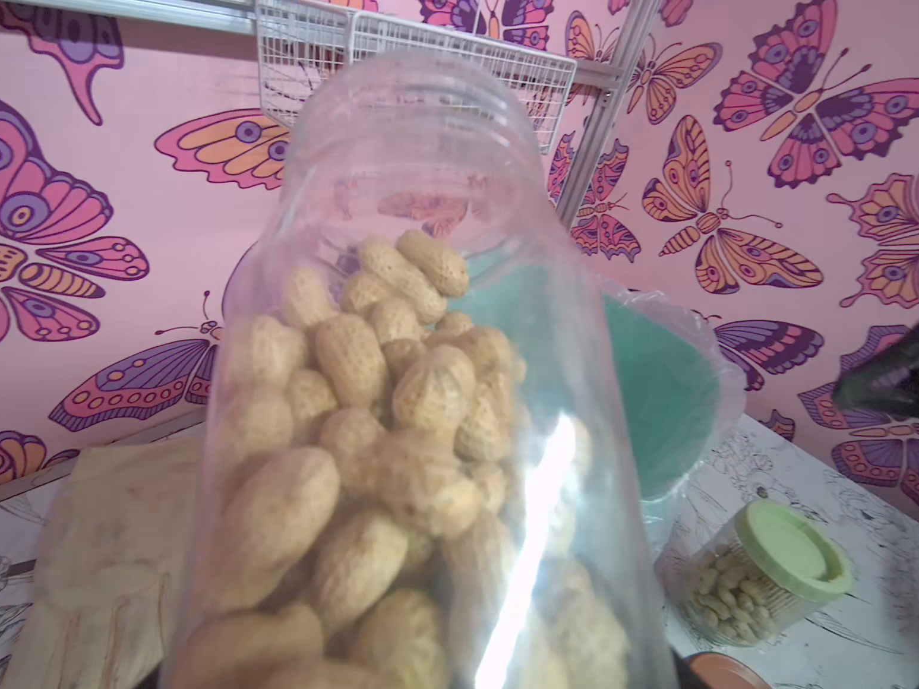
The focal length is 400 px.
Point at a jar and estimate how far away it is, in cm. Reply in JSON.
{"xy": [770, 570], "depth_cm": 33.5}
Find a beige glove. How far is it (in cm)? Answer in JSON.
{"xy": [92, 642], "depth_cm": 31.4}
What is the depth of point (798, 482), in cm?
59.9
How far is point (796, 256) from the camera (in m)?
0.623
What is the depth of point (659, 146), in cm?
71.9
